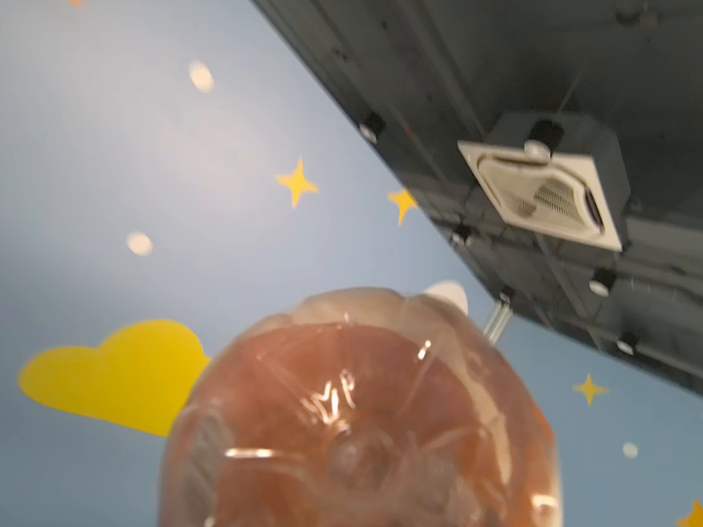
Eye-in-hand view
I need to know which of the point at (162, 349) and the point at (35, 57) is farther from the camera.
Of the point at (162, 349) and the point at (35, 57), the one sitting further away is the point at (162, 349).
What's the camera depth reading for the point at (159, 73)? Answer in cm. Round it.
The point at (159, 73) has a depth from the camera of 37 cm.
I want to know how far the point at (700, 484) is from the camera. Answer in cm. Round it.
The point at (700, 484) lies at roughly 58 cm from the camera.
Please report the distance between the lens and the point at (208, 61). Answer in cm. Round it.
From the lens, the point at (208, 61) is about 39 cm away.
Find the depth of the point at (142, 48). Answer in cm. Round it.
From where the picture was taken, the point at (142, 48) is about 36 cm away.
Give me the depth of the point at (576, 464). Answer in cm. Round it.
The point at (576, 464) is at a depth of 68 cm.
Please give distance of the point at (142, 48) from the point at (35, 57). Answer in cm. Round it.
The direct distance between the point at (142, 48) and the point at (35, 57) works out to 7 cm.
